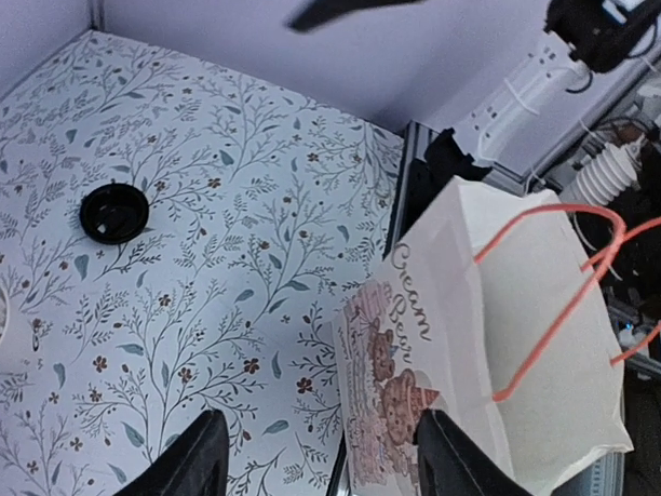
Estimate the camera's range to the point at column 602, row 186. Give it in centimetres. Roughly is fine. 57 cm
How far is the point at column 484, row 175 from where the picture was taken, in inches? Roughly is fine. 18 in
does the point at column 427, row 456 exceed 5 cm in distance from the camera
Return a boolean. true
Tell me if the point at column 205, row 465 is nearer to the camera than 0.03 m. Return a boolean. false
